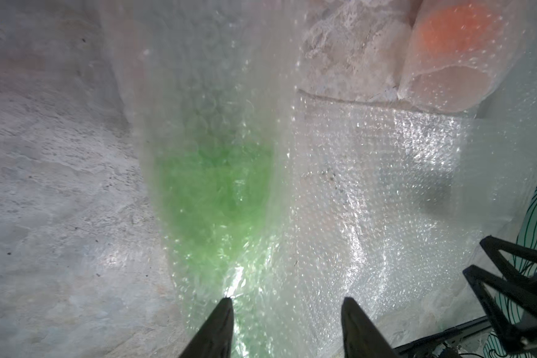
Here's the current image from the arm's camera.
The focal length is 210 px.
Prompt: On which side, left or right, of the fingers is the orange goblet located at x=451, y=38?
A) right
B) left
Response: A

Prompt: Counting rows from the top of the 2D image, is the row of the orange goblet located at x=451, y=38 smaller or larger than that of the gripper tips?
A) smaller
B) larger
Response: A

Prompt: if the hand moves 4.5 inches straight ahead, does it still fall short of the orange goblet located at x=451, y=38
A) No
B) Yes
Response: B

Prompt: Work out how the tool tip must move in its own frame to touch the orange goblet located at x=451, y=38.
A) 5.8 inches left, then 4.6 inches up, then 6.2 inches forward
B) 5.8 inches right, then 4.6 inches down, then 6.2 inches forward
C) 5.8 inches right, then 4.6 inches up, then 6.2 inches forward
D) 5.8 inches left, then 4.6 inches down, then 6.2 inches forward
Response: C

